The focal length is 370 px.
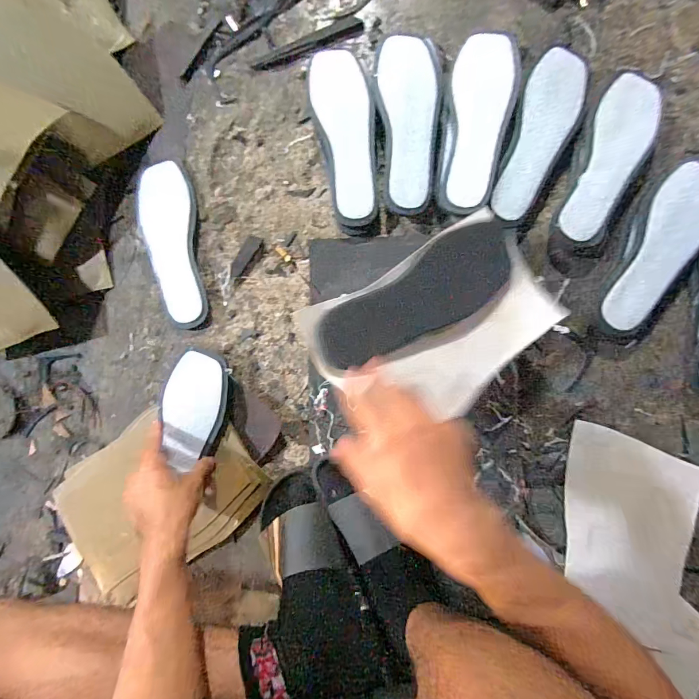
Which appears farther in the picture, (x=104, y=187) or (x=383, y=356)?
(x=104, y=187)

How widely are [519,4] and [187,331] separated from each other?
67.8 cm

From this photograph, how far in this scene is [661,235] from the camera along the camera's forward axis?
480 millimetres

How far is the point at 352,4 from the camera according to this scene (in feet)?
1.82

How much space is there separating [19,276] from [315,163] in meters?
0.49

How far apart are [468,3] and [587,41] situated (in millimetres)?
180

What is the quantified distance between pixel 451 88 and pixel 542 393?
1.457 ft

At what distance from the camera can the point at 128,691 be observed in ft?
1.02

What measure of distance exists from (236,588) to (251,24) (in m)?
0.84

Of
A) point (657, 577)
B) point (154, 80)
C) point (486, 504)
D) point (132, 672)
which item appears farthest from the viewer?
point (154, 80)

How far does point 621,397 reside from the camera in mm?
502

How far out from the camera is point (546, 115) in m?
0.49

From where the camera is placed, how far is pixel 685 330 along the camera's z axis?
48.9 cm

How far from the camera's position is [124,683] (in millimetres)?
320

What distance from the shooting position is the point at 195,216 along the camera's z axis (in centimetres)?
55.0

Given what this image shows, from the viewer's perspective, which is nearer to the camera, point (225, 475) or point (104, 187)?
point (225, 475)

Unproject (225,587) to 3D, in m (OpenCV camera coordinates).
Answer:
(-0.178, 0.342, 0.530)

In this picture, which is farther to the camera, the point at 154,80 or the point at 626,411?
the point at 154,80

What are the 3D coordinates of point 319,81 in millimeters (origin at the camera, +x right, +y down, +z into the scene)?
(-42, -376, 518)

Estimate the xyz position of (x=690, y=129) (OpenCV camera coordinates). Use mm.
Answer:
(470, -303, 508)

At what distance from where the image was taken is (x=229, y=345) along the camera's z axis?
0.56m

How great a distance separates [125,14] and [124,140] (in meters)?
0.26

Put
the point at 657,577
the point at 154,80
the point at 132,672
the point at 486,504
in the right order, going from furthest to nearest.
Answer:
the point at 154,80, the point at 657,577, the point at 132,672, the point at 486,504
